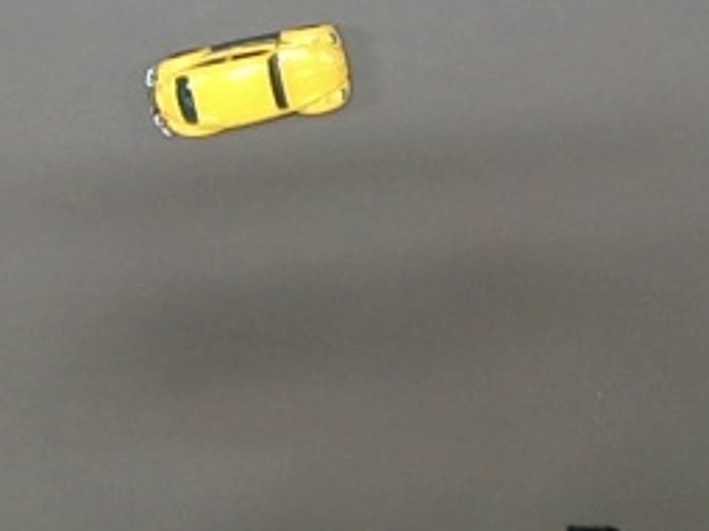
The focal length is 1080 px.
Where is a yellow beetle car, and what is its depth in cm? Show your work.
Pixel: (251, 84)
Edge pixels: (151, 102), (350, 63)
Span in the image = sqrt((350 - 151)^2 + (102 - 63)^2) = 203 px
True span: about 11.0 cm
Depth = focal length * true span / span in the image = 1080 * 11.0 / 203 = 58.5 cm
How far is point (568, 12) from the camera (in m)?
0.59
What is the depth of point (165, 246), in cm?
62.3
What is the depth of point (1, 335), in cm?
63.4
